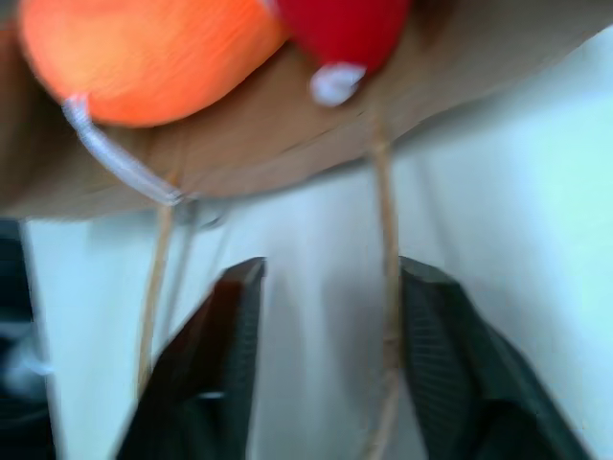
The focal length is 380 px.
Prompt: Could you check which is nearer to the camera, the spot at pixel (193, 151) or the spot at pixel (490, 275)?
Response: spot at pixel (490, 275)

Prompt: Could you check which is nearer to the camera, the spot at pixel (99, 62) or the spot at pixel (208, 189)?
Response: spot at pixel (99, 62)

Prompt: What's the camera's distance to the spot at pixel (325, 326)? (in mm) Just the number.
Response: 118

